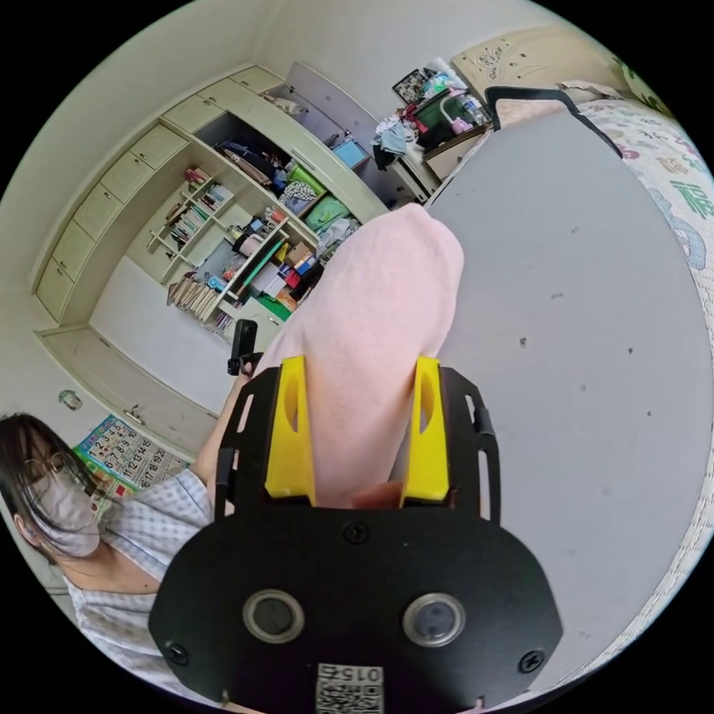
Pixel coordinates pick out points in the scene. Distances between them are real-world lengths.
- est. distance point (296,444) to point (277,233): 2.26 m
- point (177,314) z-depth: 1.97 m
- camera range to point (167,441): 1.38 m
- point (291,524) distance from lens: 0.04 m
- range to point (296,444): 0.07 m
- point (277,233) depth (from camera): 1.84 m
